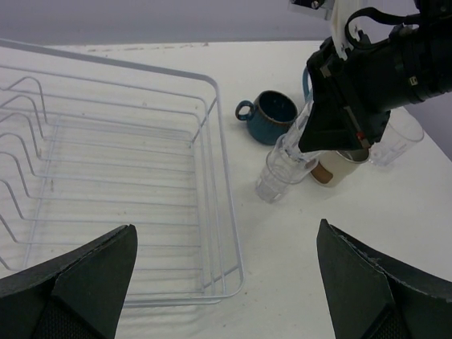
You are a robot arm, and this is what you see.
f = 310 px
the rack at pixel 87,154 lateral offset from the jaws (centimeters; use signs: + is left): 21.0
fingers to the rack at pixel 87,154 forward along the tool axis (centimeters): 26.0
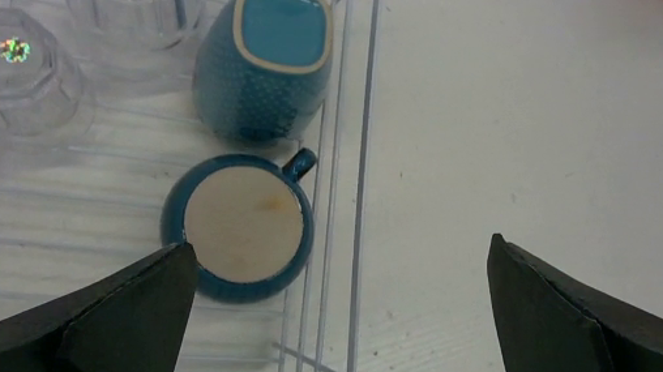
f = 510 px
the dish rack at pixel 38,222 lateral offset from the jaws (centimeters; use signs: + is left): 19.2
fingers to the dish rack at pixel 38,222 forward along the tool axis (centimeters): 11.6
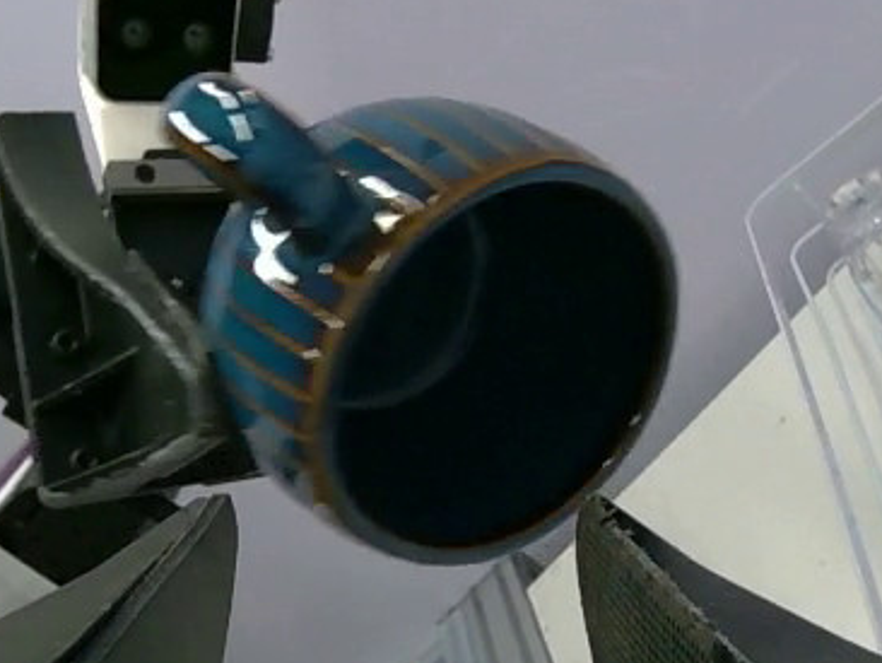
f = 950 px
the dark blue cup at pixel 442,285 lateral offset from the jaws (centimeters; use signs: + is left): -0.8
fingers to the dark blue cup at pixel 442,285 forward along the tool axis (centimeters): 6.2
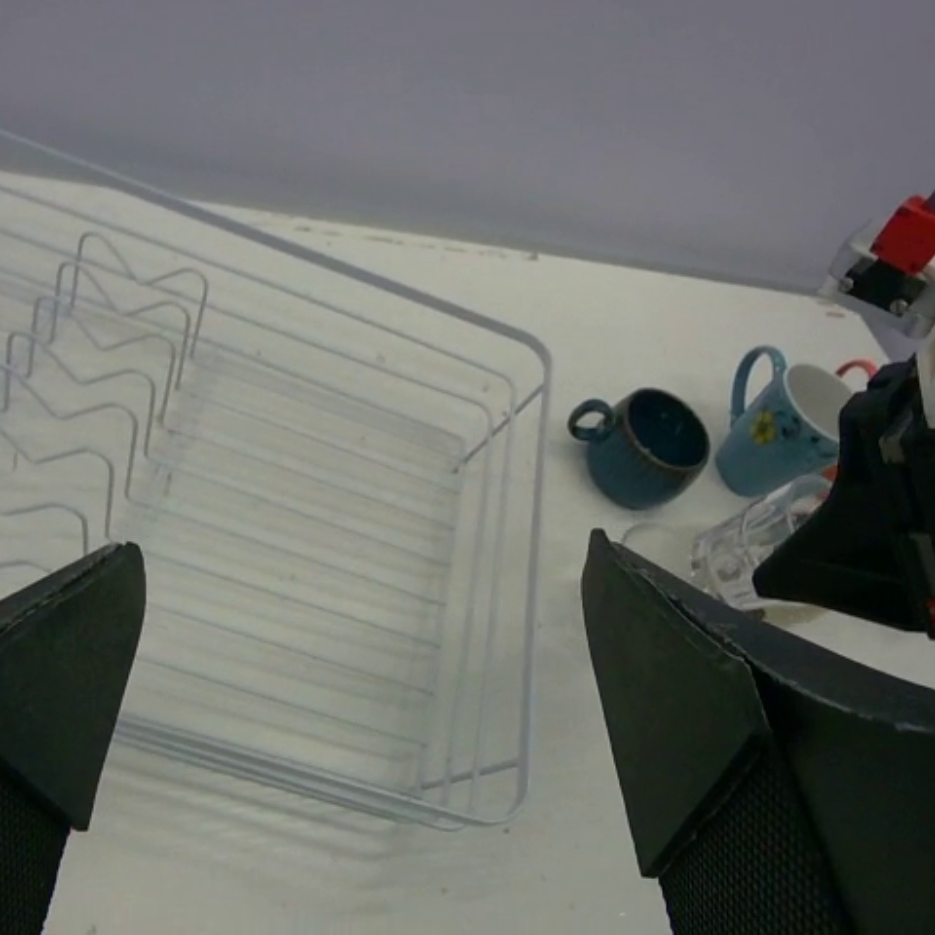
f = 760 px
the dark blue cup at pixel 655,468 lateral offset from the jaws (centimeters; use signs: + is left): -19.7
fingers to the rack at pixel 37,361 forward along the tool axis (centimeters): 31.1
